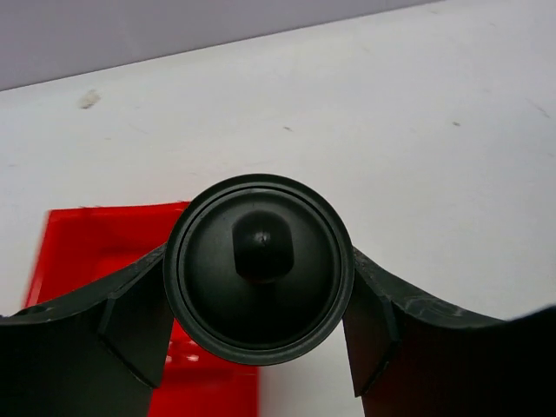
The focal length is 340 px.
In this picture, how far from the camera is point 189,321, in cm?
9.9 centimetres
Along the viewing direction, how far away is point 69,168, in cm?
40.2 centimetres
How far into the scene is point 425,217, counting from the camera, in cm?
36.4 centimetres
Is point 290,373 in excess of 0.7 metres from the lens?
no
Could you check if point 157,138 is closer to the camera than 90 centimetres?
yes
